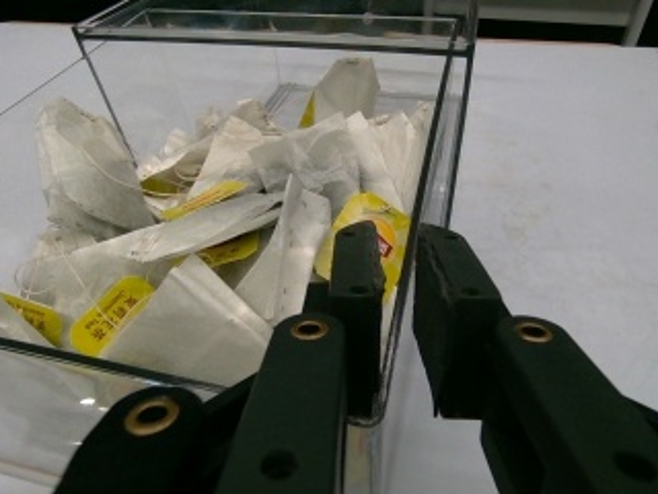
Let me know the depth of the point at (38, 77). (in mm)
435 mm.
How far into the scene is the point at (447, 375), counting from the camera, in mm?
78 mm.
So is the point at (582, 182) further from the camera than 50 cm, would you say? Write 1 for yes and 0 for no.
0
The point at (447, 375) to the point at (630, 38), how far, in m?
1.869 m.
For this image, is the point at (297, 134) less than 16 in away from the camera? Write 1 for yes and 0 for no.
1
